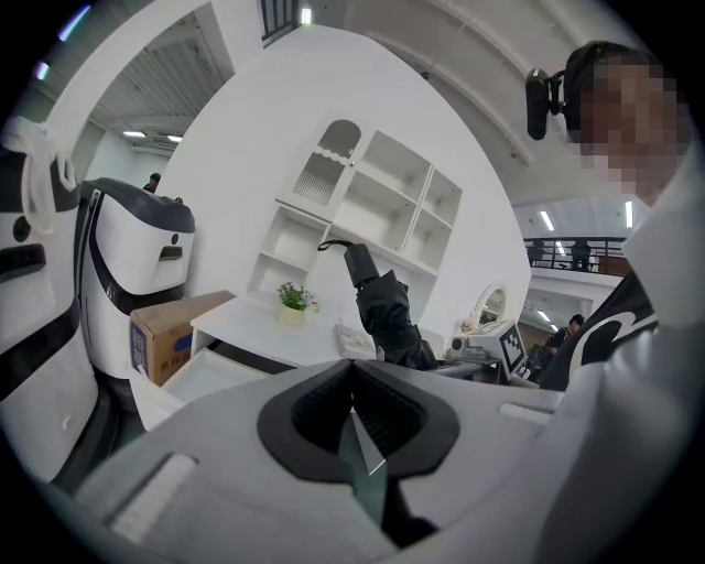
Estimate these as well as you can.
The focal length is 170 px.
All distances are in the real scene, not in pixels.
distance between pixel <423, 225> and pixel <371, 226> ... 15.1 in.
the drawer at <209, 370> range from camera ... 17.8 in.
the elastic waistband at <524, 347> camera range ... Can't see any elastic waistband.
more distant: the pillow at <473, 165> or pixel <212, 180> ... Pillow not visible.
